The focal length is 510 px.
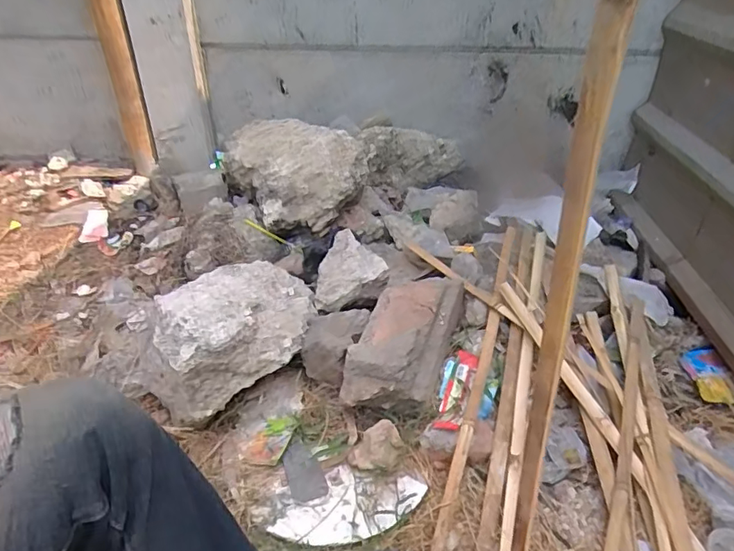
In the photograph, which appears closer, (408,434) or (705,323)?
(408,434)

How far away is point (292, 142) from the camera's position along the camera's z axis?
1.25m

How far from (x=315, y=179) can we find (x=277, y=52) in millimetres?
441

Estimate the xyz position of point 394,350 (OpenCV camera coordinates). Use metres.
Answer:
(0.047, 0.129, 0.878)

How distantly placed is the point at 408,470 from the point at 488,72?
44.62 inches

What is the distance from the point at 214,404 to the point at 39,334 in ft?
1.66

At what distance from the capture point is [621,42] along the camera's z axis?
15.9 centimetres

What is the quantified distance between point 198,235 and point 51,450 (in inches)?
35.69

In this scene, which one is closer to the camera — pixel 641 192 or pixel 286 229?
pixel 286 229

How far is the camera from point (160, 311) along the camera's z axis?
0.89 m

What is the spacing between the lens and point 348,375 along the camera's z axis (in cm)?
89.8

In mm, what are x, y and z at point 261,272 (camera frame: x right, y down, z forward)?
(-224, -7, 1081)

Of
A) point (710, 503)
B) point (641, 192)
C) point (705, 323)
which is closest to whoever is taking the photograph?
point (710, 503)

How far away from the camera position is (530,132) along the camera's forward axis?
1.58 meters

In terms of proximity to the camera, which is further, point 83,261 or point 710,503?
point 83,261

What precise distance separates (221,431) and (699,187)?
1.20 meters

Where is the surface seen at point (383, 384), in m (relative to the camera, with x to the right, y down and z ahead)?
(0.028, 0.189, 0.878)

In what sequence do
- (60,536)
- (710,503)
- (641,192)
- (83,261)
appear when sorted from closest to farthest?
(60,536) → (710,503) → (83,261) → (641,192)

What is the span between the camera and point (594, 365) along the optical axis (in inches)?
40.32

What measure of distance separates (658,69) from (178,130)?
1.36 m

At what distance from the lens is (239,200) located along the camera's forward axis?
137.9 centimetres

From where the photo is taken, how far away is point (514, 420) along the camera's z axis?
918mm

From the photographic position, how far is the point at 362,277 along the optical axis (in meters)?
1.06
